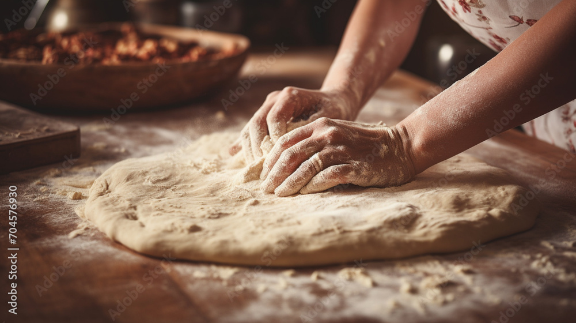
Prompt: Give the true size of the dough @ (298, 226) along its longest axis.
Response: roughly 45.0cm

